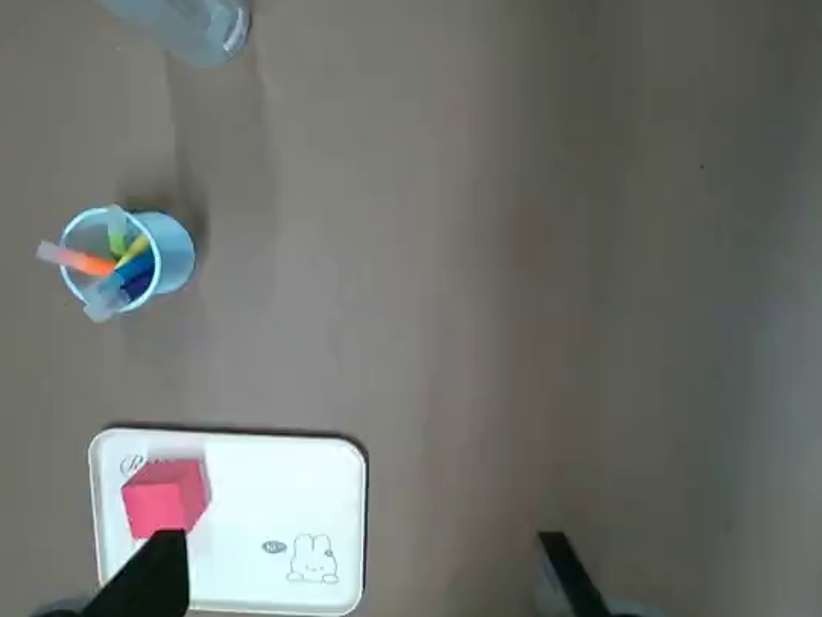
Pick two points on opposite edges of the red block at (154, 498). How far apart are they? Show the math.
True span ≈ 8.6 cm
Edges: (125, 503), (208, 490)
Span in pixels = √((208 - 125)² + (503 - 490)²) = 84 px
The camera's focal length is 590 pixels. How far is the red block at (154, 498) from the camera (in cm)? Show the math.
Depth = focal length × true span / span in pixels = 590 × 8.6 / 84 = 60.4 cm
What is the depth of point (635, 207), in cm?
59.1
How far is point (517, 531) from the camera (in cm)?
66.8
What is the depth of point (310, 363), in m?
0.630
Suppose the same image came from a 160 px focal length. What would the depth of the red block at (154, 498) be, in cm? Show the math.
Depth = focal length × true span / span in pixels = 160 × 8.6 / 84 = 16.4 cm
